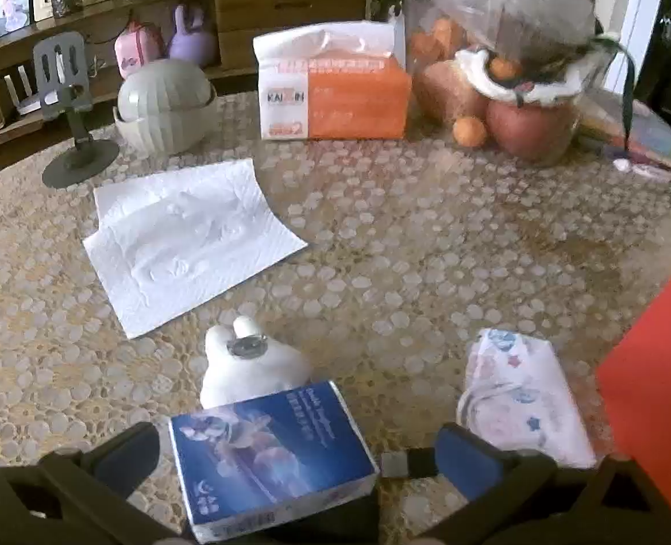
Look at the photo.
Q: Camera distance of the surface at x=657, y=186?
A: The depth of the surface at x=657, y=186 is 412mm.
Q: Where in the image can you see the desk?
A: x=425, y=257
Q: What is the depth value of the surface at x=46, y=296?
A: The surface at x=46, y=296 is at a depth of 246mm.
